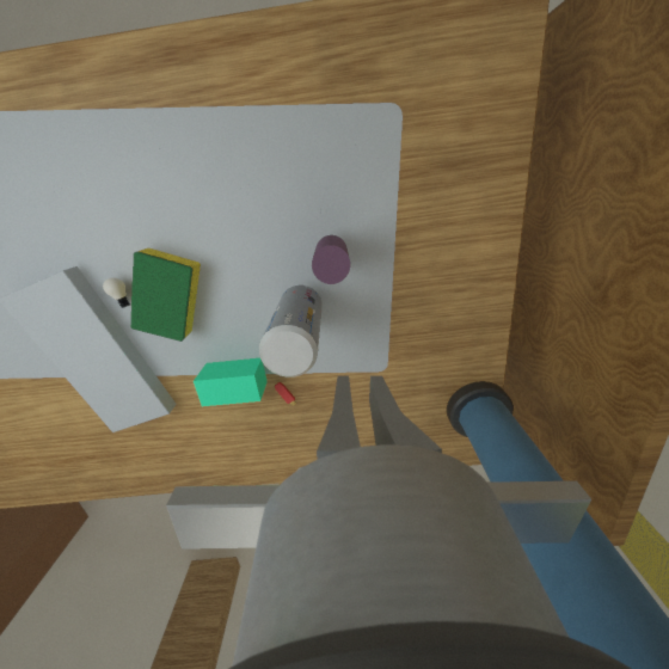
Question: pointing at the cylinder at <331, 259>: required horizontal and vertical move
Answer: You point straight at the cylinder at <331, 259> after moving 0.4 inches left and 0.2 inches up.

Question: What's the distance to the cylinder at <331, 259> from the camera position?
Answer: The distance between the lens and the cylinder at <331, 259> is 12.1 inches.

Question: My fingers vs the block at <231, 382>: how far apart, left to right?
Answer: Measured left/right from the fingertips, the block at <231, 382> sits 5.4 inches left.

